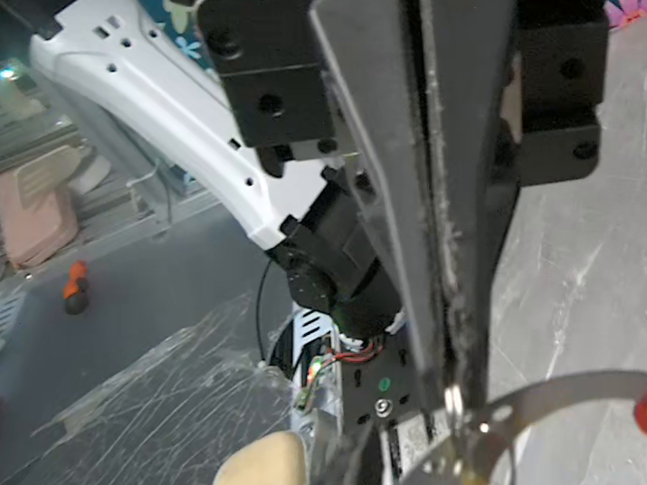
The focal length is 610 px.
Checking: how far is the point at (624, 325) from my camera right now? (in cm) 45.2
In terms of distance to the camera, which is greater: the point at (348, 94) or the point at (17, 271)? point at (17, 271)
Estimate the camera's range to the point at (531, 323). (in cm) 50.0
